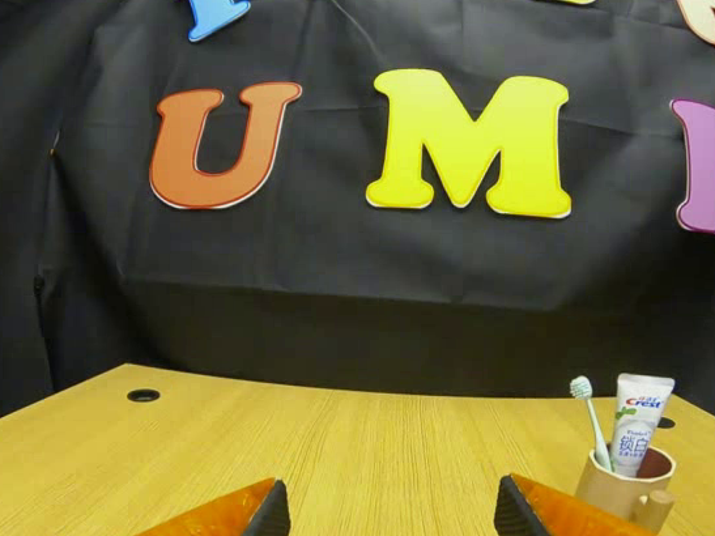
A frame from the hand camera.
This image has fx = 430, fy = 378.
Depth ordering question: point (217, 118) in front of the cup at (629, 488) relative to the camera? Write 1 for yes and 0 for no.

0

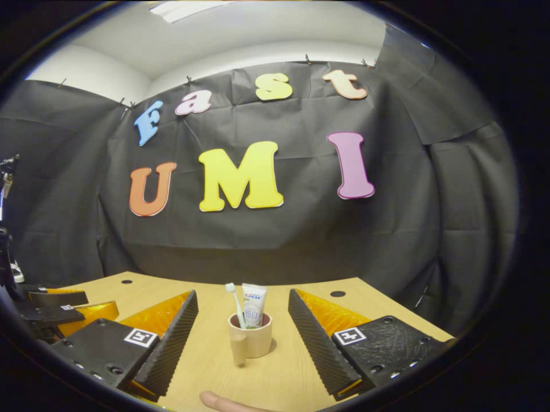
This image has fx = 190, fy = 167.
Depth ordering question: point (355, 102) in front of point (158, 130) relative to the camera? Write 1 for yes and 0 for no.

1

